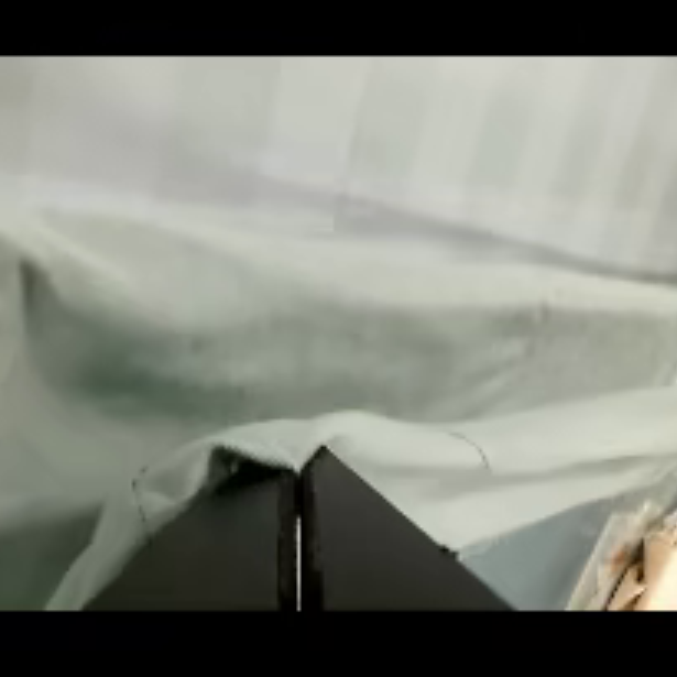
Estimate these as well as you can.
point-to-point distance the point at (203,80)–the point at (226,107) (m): 0.012
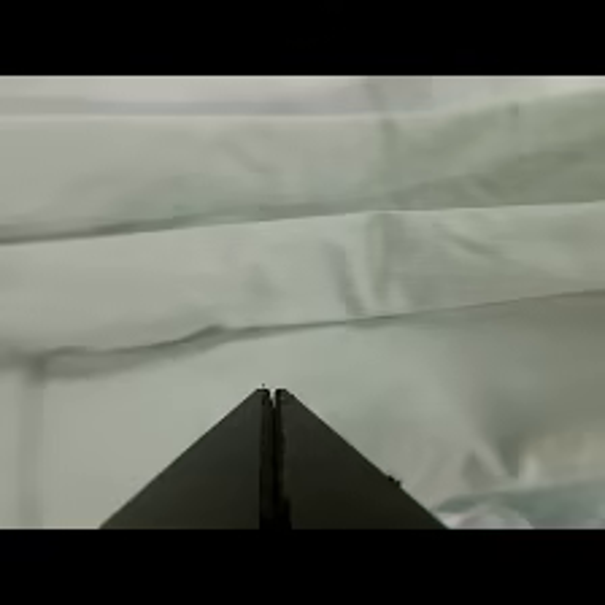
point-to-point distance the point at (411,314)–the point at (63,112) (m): 0.184
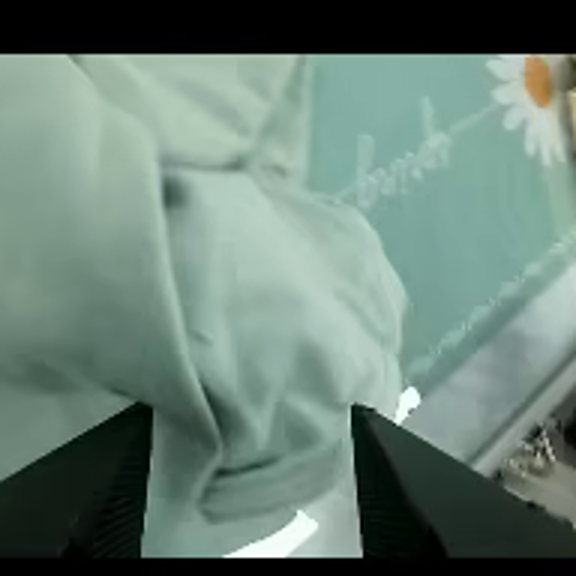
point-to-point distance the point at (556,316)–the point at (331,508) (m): 0.250
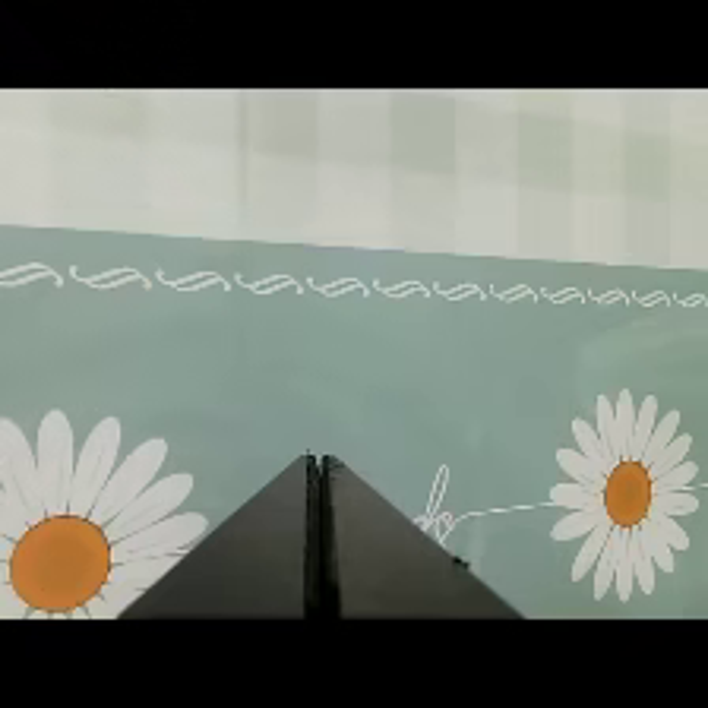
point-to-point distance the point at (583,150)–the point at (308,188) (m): 0.174
